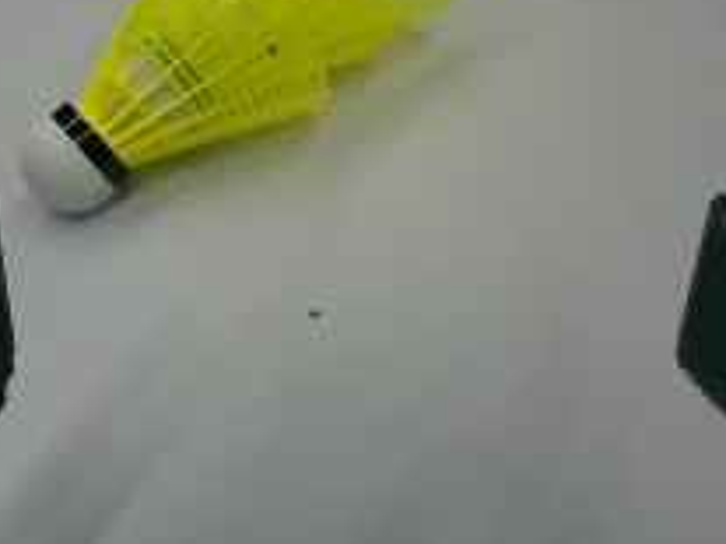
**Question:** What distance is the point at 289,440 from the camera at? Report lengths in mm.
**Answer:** 159 mm.

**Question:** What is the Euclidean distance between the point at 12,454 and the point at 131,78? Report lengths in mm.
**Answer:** 101 mm.

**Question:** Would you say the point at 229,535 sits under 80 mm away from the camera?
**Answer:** No.

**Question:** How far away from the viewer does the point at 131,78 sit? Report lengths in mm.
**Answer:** 199 mm.

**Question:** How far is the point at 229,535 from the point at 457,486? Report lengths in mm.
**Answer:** 45 mm.

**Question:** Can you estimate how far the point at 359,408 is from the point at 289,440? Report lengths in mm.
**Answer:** 16 mm.

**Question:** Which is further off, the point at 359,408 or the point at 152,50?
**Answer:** The point at 152,50.

